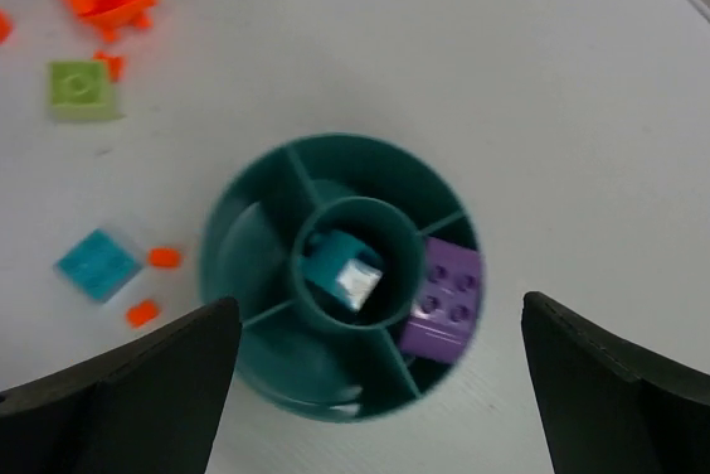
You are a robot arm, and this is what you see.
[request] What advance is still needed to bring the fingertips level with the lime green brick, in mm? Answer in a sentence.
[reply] Along the tool axis, the lime green brick sits beyond the tool tip by 188 mm.
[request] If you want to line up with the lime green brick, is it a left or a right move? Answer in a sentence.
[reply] The lateral correction needed for the lime green brick is to the left.
